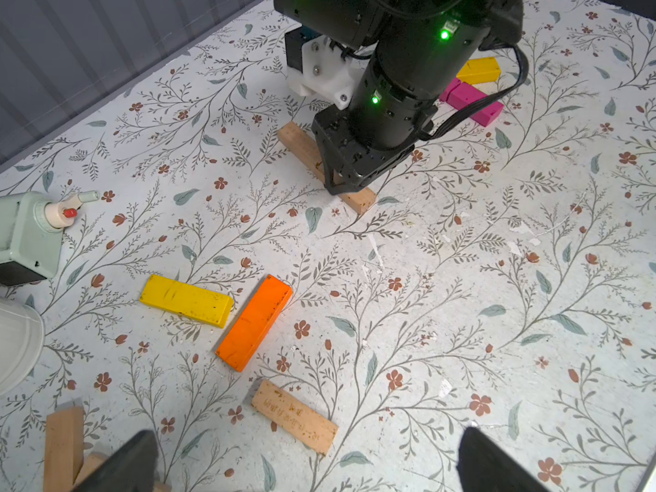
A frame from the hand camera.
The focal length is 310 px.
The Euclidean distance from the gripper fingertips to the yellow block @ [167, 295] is 0.252 m.
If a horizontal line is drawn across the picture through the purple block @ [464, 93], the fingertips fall below it.
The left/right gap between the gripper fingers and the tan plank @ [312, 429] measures 0.006 m to the right.
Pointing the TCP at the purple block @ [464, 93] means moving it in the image up.
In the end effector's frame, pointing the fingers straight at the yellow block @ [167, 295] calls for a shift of 0.137 m to the left and 0.071 m down.
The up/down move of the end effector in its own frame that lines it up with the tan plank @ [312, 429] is 0.135 m down.
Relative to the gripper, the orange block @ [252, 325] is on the left.
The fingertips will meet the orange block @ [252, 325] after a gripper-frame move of 0.050 m to the left, 0.086 m down and 0.173 m forward.
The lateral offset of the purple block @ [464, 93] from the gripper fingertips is 0.200 m to the right.
